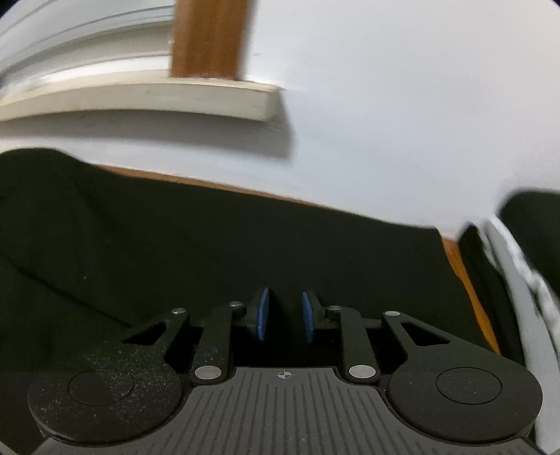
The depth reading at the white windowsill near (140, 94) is 8.2 inches.
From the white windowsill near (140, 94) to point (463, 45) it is 13.6 inches.
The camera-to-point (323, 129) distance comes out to 10.2 inches.
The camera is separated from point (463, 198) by 11.1 inches.
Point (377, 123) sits 9.7 inches from the camera.
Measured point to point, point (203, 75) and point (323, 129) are 5.4 inches apart.
